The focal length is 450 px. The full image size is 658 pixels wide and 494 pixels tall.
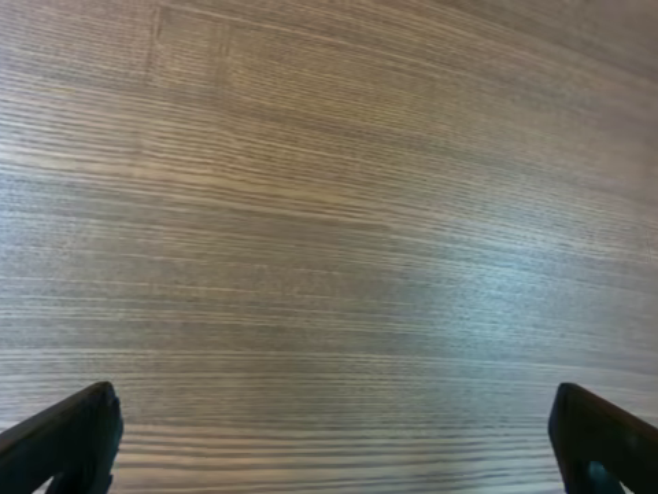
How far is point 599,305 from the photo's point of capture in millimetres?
334

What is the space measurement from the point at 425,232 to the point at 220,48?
0.540 feet

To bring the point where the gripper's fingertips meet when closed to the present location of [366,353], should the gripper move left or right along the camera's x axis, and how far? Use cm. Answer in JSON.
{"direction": "right", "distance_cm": 2.2}

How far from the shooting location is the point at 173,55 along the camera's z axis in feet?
0.797

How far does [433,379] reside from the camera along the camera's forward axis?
0.289 meters

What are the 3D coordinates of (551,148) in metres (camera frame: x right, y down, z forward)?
(0.164, -0.072, 0.322)

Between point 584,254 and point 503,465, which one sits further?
point 584,254

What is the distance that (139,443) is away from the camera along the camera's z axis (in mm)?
234

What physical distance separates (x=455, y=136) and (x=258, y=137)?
132 mm

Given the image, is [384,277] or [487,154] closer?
[384,277]

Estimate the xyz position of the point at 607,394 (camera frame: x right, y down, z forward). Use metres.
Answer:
(0.216, 0.114, 0.336)

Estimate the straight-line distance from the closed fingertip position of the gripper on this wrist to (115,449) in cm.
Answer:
4.8

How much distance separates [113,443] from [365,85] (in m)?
0.241

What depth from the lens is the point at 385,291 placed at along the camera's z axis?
279 mm

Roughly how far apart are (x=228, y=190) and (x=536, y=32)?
0.828 feet

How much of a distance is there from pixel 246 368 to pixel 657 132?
1.220 feet

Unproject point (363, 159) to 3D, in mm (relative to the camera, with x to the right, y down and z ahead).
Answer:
(22, -54, 276)

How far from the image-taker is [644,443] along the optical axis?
2.60 inches

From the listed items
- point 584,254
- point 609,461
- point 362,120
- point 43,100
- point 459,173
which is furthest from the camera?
point 584,254

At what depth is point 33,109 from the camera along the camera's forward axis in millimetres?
222

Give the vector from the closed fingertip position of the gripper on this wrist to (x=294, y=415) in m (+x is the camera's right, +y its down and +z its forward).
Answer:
(-0.022, 0.064, 0.165)

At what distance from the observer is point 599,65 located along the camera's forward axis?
0.339m

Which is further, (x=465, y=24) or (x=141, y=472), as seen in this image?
(x=465, y=24)

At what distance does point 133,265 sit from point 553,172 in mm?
288

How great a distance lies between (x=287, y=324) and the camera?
25.9 cm

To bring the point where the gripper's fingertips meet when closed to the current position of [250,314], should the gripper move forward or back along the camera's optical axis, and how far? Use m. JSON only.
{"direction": "forward", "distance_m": 0.158}

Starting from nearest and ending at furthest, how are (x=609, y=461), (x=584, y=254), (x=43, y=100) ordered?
(x=609, y=461), (x=43, y=100), (x=584, y=254)
